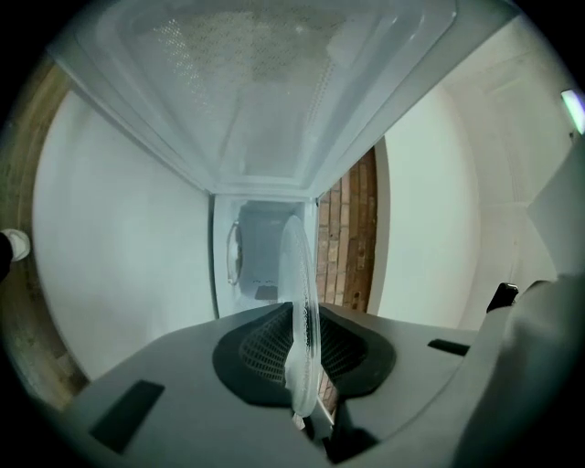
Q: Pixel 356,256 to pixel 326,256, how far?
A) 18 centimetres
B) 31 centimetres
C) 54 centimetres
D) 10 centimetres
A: A
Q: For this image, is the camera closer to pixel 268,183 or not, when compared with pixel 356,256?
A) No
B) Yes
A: B
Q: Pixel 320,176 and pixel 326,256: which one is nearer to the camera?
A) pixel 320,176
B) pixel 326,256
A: A
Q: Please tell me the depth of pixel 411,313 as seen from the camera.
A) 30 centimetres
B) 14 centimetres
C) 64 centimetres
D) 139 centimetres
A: C
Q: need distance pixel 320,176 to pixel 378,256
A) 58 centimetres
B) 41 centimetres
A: A
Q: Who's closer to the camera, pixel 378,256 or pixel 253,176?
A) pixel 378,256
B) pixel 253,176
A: B
